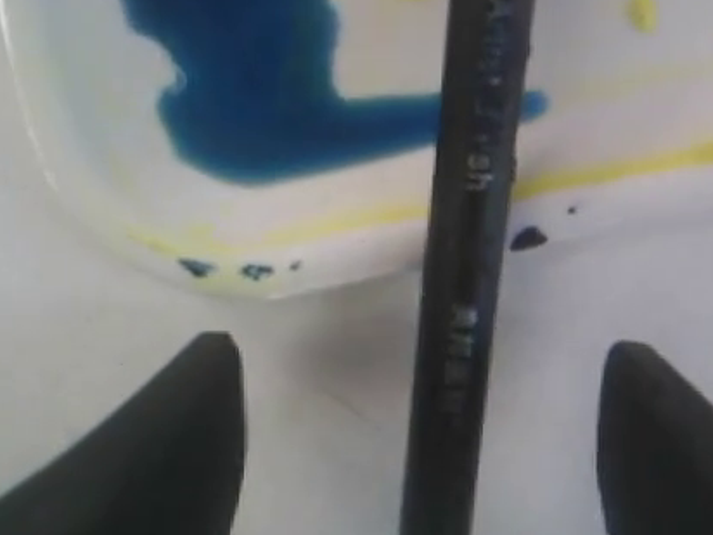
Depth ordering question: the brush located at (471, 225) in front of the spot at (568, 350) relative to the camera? Yes
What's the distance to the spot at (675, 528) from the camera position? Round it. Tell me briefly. The camera is separated from the spot at (675, 528) by 4 inches.
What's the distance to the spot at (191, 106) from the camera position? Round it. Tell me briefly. The range from the camera to the spot at (191, 106) is 5 inches.
